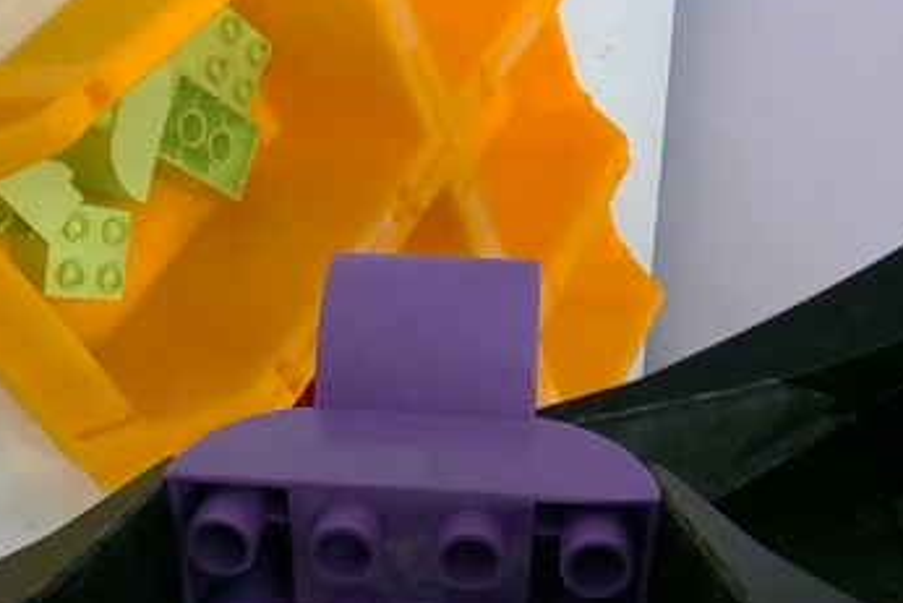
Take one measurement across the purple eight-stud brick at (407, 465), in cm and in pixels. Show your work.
Actual size: about 6.0 cm
Opposite edges: (190, 451), (654, 482)
Size in the image = sqrt((654 - 190)^2 + (482 - 451)^2) = 465 px
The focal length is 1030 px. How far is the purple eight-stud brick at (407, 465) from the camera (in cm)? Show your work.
Depth = focal length * actual size / size in the image = 1030 * 6.0 / 465 = 13.3 cm
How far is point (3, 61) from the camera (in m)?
0.323
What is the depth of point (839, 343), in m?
0.185
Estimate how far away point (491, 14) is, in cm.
44.0
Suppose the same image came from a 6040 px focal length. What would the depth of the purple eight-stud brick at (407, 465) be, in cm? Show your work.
Depth = focal length * actual size / size in the image = 6040 * 6.0 / 465 = 77.9 cm
